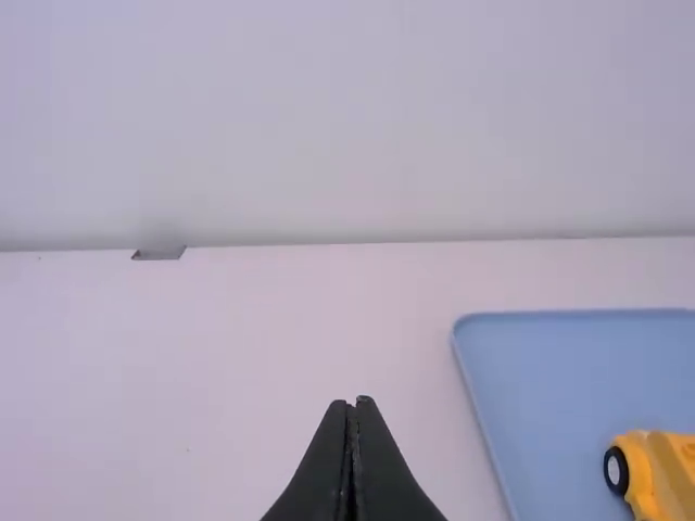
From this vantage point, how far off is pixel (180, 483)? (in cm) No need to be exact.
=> 29 centimetres.
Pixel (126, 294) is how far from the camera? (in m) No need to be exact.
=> 0.48 metres.
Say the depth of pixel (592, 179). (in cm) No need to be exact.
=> 56 centimetres.
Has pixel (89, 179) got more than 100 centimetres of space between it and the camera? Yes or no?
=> No.
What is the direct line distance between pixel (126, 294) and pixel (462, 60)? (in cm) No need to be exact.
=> 47 centimetres.
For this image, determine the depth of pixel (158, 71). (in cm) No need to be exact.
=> 49 centimetres.
